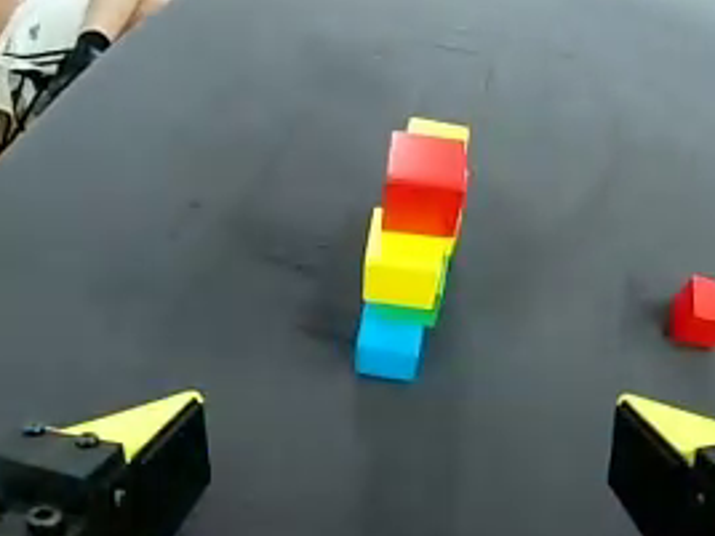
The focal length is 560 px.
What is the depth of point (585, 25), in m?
0.564
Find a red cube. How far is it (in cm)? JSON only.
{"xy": [705, 308], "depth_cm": 29.0}
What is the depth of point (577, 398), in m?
0.279
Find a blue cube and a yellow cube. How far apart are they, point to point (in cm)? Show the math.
Blue cube: at (390, 345), depth ≈ 26.0 cm
Yellow cube: at (401, 265), depth ≈ 22.0 cm
Gap across the image ≈ 4.3 cm
Depth gap = 26.0 - 22.0 = 4.0 cm
Total distance = √(gap across the image² + depth gap²) = √(4.3² + 4.0²) = 5.9 cm
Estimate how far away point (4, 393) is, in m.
0.238
